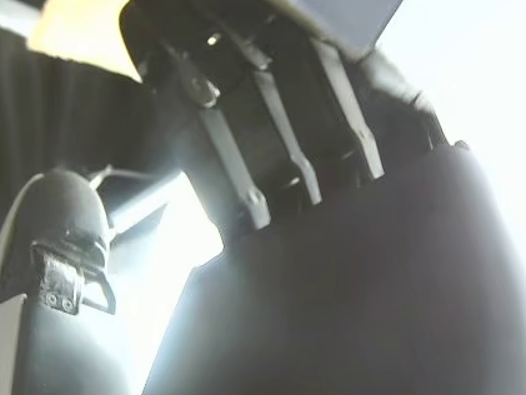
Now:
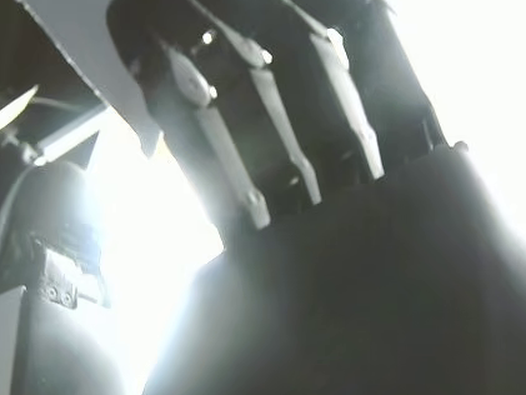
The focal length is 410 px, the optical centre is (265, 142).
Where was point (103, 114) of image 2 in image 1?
[172, 183]
